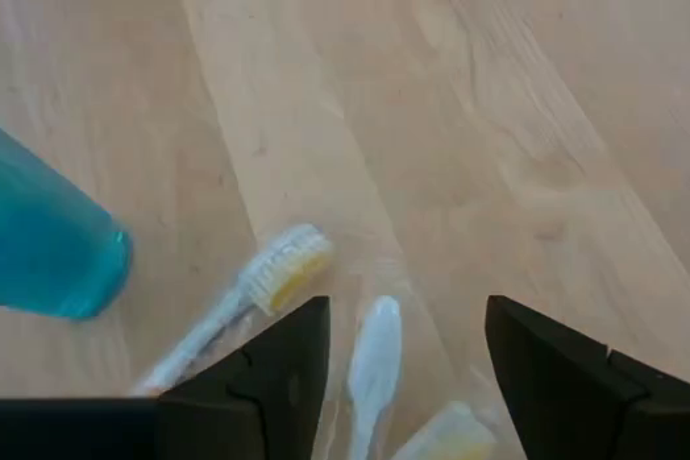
[request] In the camera image, which one lacks the other on its right side: the small blue bottle at <36, 244> or the toothbrush at <374, 367>?
[reply] the toothbrush
[request] Does the small blue bottle at <36, 244> come after or before the image centre in a right-to-left scan?
[reply] after
